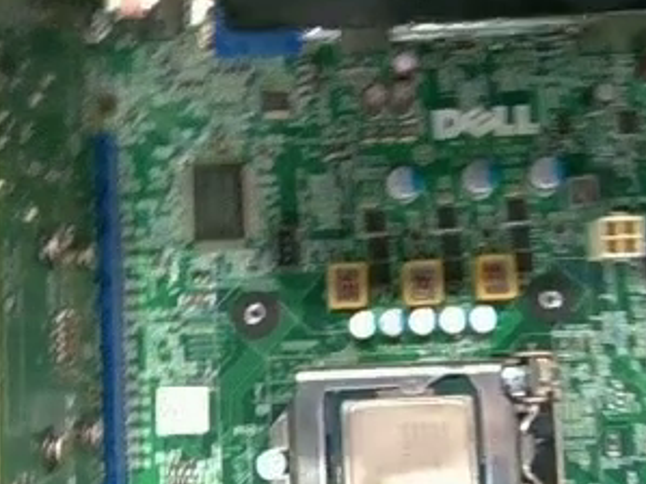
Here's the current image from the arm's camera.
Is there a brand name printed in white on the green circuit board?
Yes, the name DELL is printed in white on the board.
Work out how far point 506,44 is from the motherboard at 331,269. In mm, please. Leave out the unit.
74
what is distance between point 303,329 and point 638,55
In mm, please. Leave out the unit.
111
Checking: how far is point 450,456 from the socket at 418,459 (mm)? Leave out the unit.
8
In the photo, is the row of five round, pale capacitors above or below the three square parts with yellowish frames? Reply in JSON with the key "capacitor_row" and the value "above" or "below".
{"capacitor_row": "below"}
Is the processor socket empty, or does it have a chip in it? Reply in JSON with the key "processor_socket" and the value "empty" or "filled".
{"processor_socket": "filled"}
